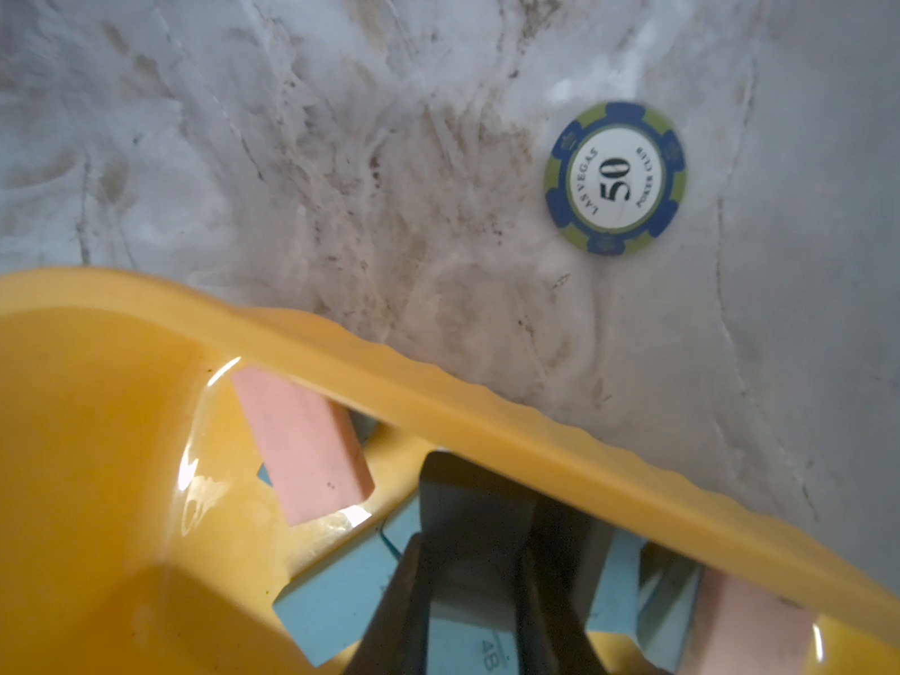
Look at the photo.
the round blue-and-green poker chip @ (x=615, y=170) width (real): 3.9cm.
the round blue-and-green poker chip @ (x=615, y=170) distance to camera: 10.9cm.
